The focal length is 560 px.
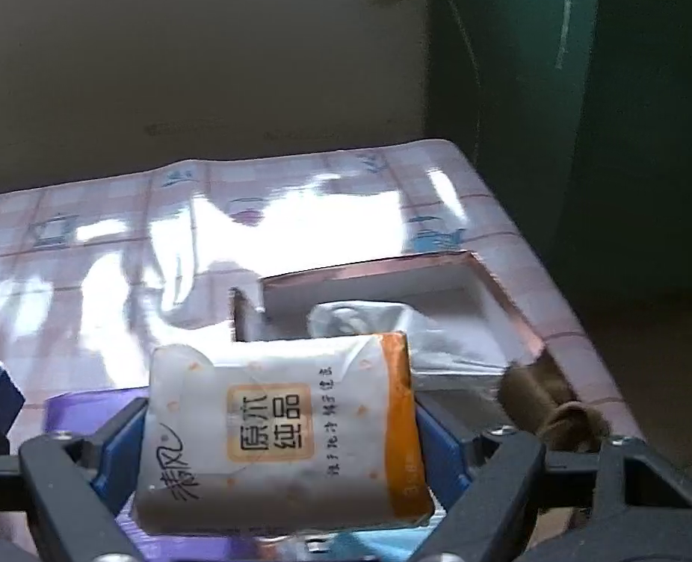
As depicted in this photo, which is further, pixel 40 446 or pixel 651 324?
pixel 651 324

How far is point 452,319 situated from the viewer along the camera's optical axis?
40.9 centimetres

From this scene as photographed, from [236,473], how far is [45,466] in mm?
45

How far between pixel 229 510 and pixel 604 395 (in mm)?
330

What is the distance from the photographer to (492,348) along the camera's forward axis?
388 mm

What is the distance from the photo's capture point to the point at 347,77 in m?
1.177

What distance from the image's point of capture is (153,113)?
1.118 metres

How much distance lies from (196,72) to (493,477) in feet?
3.798

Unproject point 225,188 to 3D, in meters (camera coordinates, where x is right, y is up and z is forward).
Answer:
(-0.125, 0.097, 0.568)

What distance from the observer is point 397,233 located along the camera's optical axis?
0.512 meters

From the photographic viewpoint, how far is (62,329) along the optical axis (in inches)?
15.97

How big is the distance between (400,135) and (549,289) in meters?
0.912

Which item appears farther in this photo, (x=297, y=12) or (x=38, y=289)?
(x=297, y=12)

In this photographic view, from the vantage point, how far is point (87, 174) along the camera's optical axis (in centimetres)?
115.6

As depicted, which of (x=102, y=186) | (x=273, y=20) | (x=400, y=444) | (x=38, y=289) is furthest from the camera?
(x=273, y=20)

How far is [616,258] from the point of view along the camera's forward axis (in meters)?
0.851

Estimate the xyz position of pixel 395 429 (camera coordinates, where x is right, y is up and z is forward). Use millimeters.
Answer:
(11, -33, 121)

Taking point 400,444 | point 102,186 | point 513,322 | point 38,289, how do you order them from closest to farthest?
point 400,444 < point 513,322 < point 38,289 < point 102,186

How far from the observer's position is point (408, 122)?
50.38 inches

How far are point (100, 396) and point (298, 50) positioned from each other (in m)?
1.011

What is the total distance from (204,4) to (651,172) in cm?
88.1

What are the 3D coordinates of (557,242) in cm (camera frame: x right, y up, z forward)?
(31.9, 5.6, 79.9)

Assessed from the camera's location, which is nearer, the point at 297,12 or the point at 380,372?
the point at 380,372
